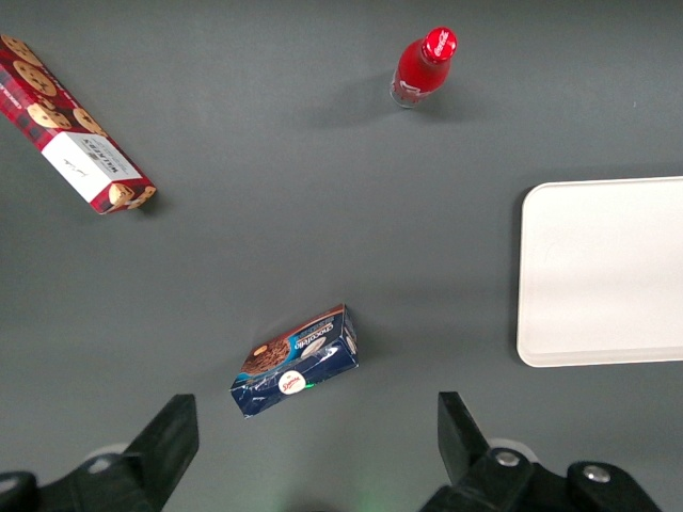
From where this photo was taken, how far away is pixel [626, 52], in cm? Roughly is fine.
52 cm
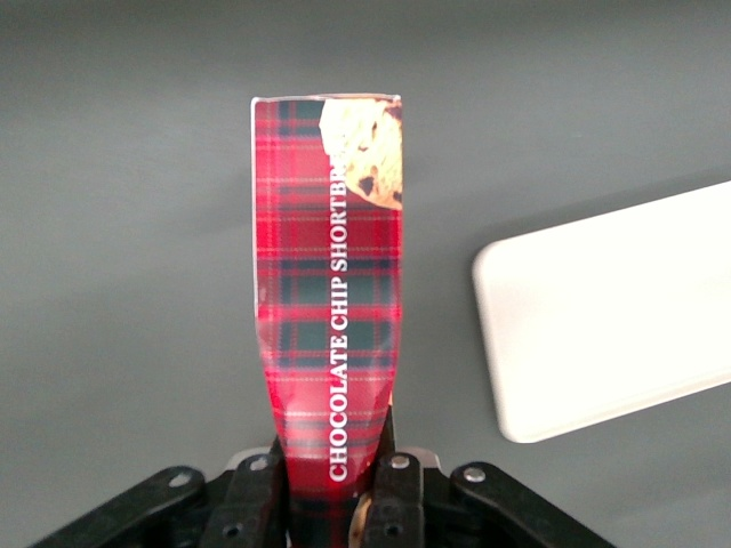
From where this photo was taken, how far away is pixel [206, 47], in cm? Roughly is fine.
41 cm
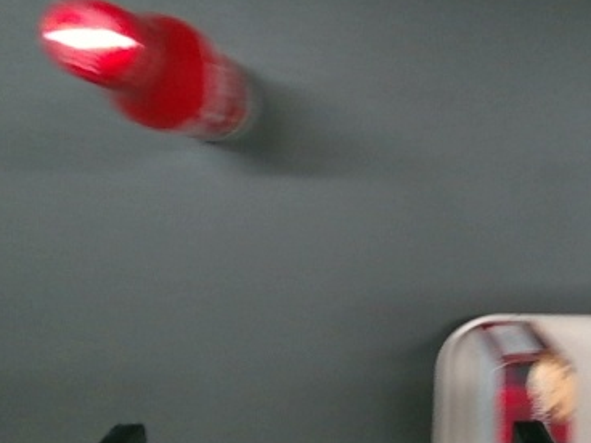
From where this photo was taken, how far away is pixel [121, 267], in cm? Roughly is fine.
39 cm
